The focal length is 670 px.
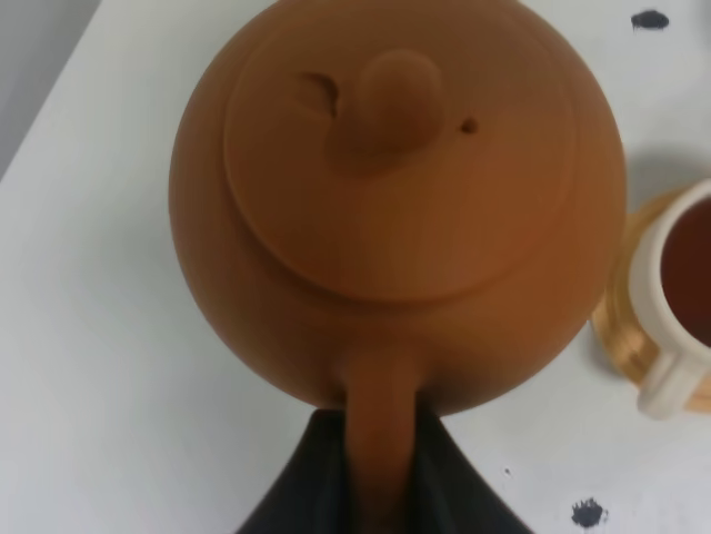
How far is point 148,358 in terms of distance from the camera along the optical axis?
26.0 cm

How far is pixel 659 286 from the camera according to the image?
0.178 meters

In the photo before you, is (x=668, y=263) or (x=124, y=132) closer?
(x=668, y=263)

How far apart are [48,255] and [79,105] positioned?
61mm

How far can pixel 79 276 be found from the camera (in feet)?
0.882

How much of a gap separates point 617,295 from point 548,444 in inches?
2.32

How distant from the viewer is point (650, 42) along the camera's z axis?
0.236 m

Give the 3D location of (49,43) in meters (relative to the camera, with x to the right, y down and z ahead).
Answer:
(-0.119, -0.085, 0.267)

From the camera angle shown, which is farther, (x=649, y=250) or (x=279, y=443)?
(x=279, y=443)

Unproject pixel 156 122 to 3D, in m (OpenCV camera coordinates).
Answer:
(-0.078, -0.055, 0.268)

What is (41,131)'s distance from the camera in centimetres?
27.6

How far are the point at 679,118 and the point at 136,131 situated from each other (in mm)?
200

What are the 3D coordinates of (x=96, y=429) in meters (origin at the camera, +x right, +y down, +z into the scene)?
(-0.098, 0.064, 0.260)

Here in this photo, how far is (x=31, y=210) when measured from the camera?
0.275 m

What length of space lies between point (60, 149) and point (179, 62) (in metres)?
0.060

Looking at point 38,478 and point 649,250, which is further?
point 38,478

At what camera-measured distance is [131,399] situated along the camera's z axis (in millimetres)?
259

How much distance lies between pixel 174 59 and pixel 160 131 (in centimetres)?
2.9

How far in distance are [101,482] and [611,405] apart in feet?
0.597

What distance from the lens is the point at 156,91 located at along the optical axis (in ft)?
0.884

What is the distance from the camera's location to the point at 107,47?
0.881 ft
